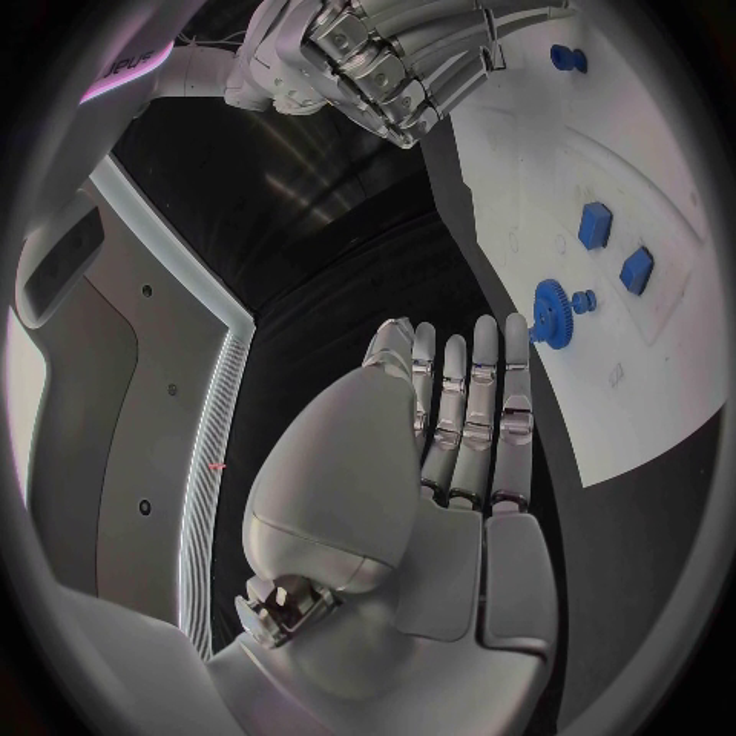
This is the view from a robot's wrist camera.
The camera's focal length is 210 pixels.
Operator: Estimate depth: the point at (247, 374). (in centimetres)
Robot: It's roughly 133.2 centimetres from the lens.
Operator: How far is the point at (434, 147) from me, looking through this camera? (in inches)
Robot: It's about 14.0 inches away.
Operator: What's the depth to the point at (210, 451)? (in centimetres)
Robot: Roughly 104.8 centimetres from the viewpoint.
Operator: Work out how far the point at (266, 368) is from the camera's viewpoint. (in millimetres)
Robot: Looks like 1226 millimetres.
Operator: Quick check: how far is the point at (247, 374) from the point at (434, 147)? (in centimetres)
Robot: Straight line: 148.3 centimetres.
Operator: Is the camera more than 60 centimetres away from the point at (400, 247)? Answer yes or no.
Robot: Yes.
